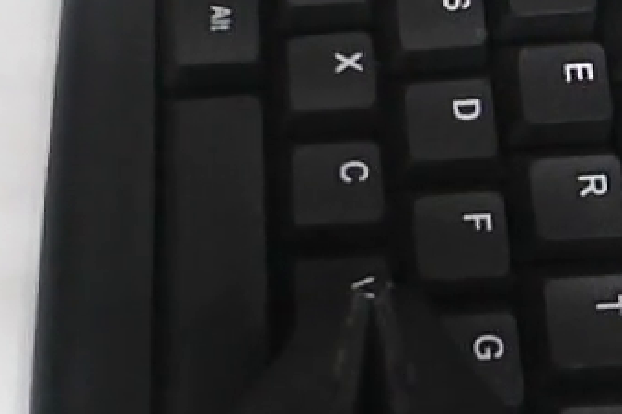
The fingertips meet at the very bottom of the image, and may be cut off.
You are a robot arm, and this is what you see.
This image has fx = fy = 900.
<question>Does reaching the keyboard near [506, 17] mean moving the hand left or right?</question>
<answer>Right.</answer>
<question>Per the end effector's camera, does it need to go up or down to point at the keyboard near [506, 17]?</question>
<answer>Up.</answer>
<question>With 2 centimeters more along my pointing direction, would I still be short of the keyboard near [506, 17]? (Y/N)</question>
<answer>Y.</answer>
